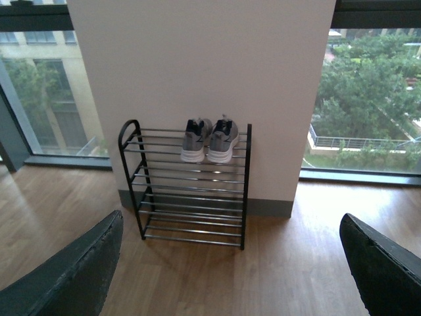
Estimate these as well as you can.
<question>Determine the distance from point (214, 201) to point (126, 257). (Unit: mm) Number only.</question>
<answer>443</answer>
<question>Depth-wise, point (294, 298) or point (59, 239): which comes first?</question>
<answer>point (294, 298)</answer>
<question>What's the z-distance of point (126, 257) from the camera? (Unit: mm) Number only.</question>
<answer>1048</answer>
<question>From this vantage point, how far off is point (87, 253)? (Unit: mm) Number only.</question>
<answer>76</answer>
